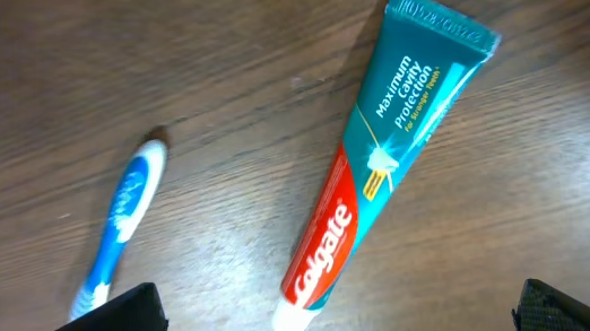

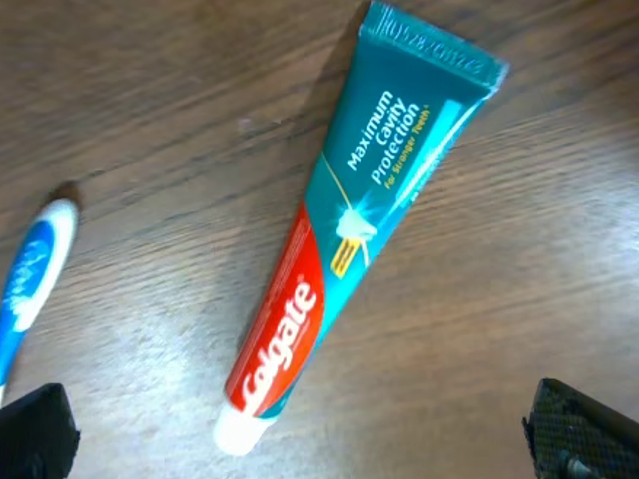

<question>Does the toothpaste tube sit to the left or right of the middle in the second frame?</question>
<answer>Right.</answer>
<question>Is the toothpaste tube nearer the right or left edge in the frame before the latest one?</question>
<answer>Right.</answer>
